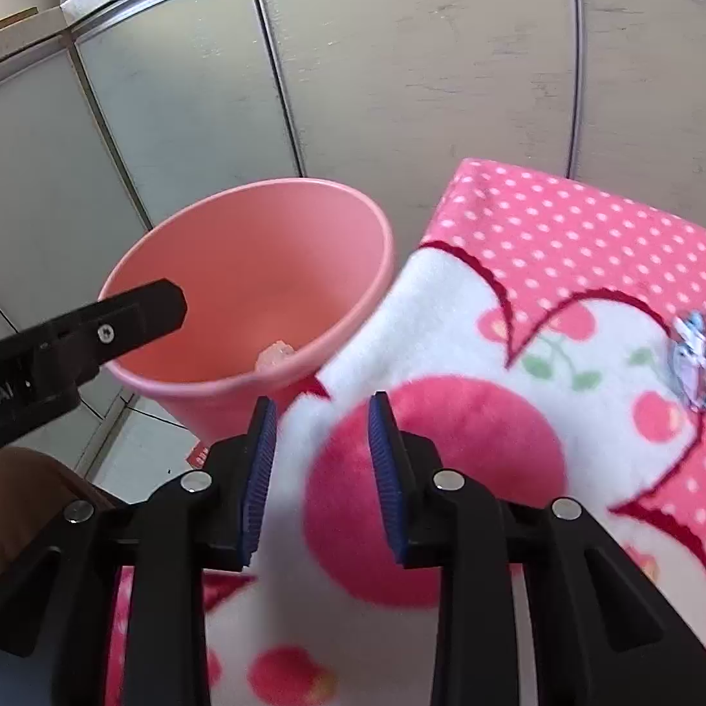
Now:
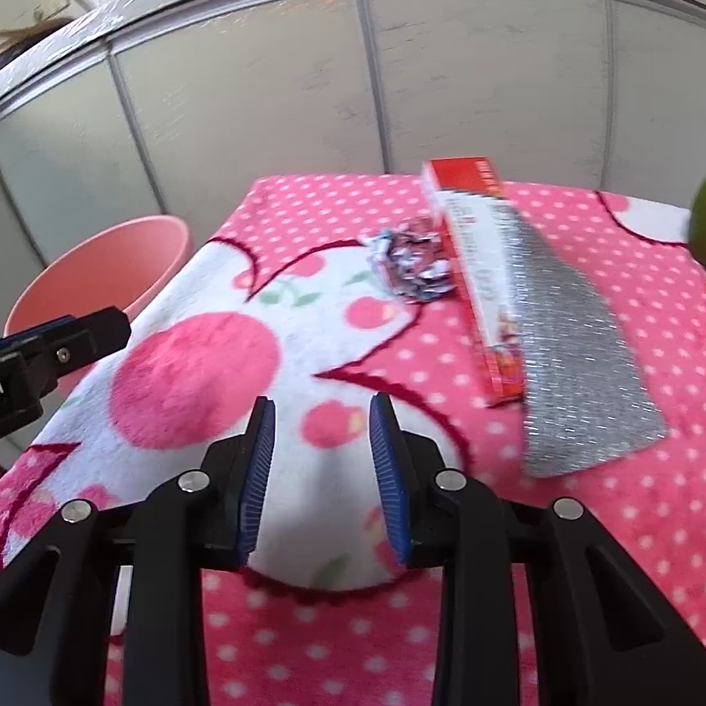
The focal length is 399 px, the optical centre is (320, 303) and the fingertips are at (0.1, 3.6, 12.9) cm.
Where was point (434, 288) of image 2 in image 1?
out of view
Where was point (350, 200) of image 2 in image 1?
[599, 226]
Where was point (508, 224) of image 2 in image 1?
out of view
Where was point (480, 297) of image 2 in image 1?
out of view
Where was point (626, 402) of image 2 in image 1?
out of view
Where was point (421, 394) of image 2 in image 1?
[701, 539]
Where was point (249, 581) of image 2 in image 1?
out of view
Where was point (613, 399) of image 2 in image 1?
out of view
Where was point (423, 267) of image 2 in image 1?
out of view
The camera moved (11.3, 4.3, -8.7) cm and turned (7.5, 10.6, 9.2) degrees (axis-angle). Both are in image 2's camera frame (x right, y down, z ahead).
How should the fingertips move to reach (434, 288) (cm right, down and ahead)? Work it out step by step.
Match in image 1: out of view, so can't triangulate
Depth by eye ≈ 22.8 cm
Right of the camera ≈ 6.7 cm
Down from the camera ≈ -0.9 cm
Offset = (right, down, depth) − fingertips = (6.7, -0.9, 22.8) − (0.1, 3.6, 12.9) = (6.6, -4.5, 9.9) cm
Is that point where the fingertips would close? no
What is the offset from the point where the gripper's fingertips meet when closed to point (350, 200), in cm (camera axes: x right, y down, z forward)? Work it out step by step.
Match in image 1: (599, 226)
Lens distortion: too large to triangulate
Depth by eye ≈ 34.6 cm
Right of the camera ≈ 2.6 cm
Down from the camera ≈ -9.2 cm
Offset = (right, down, depth) − fingertips = (2.6, -9.2, 34.6) − (0.1, 3.6, 12.9) = (2.5, -12.8, 21.7) cm
Is that point where the fingertips would close? no
